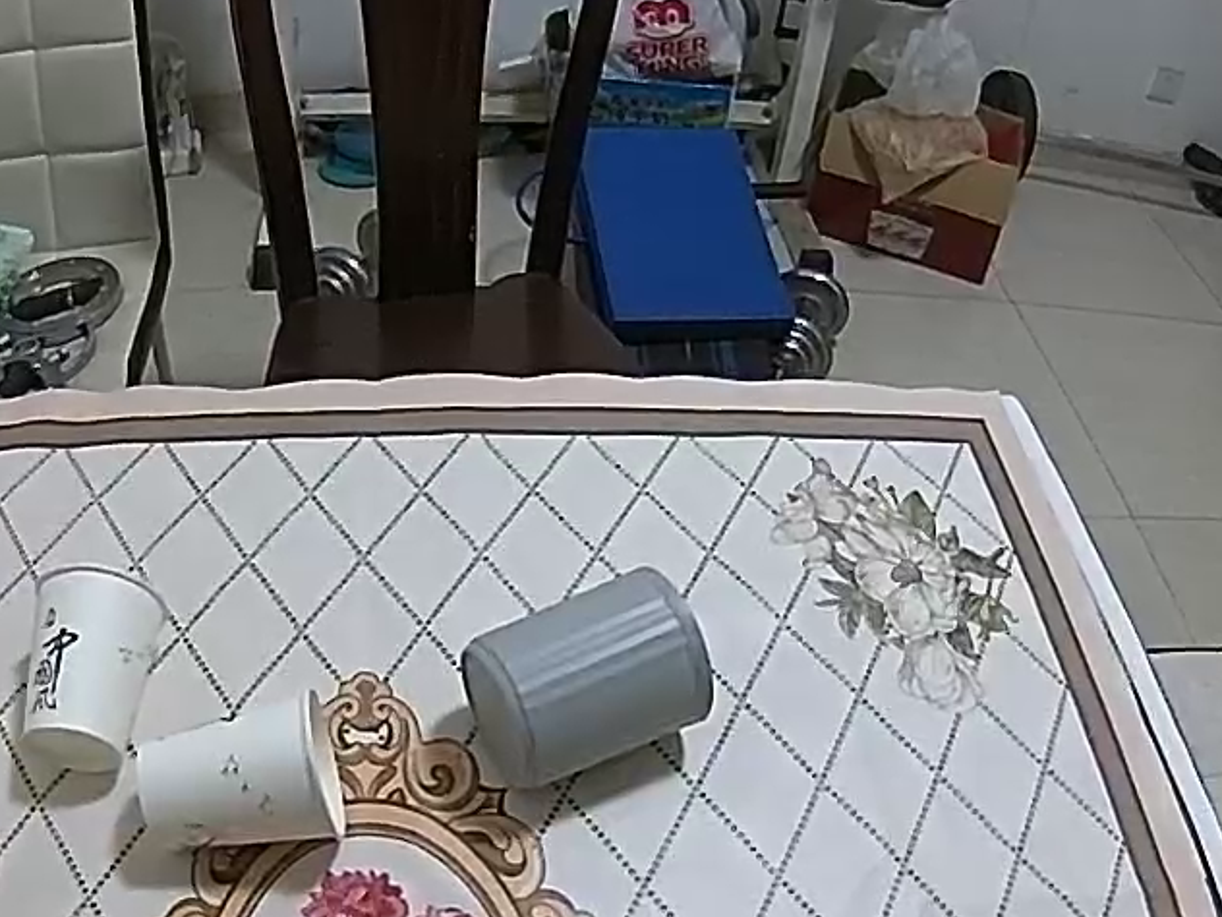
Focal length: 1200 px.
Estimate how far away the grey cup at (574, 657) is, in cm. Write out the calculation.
Real size: about 7.6 cm
Endpoints: (553, 605), (615, 755)
Apparent size = sqrt((615 - 553)^2 + (755 - 605)^2) = 162 px
Depth = focal length * real size / apparent size = 1200 * 7.6 / 162 = 56.3 cm
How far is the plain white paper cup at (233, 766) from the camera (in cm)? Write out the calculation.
Real size: about 5.5 cm
Endpoints: (224, 722), (250, 842)
Apparent size = sqrt((250 - 224)^2 + (842 - 722)^2) = 123 px
Depth = focal length * real size / apparent size = 1200 * 5.5 / 123 = 53.7 cm
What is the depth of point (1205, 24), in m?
2.279
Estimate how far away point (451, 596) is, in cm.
65.9
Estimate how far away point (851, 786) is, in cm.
60.7
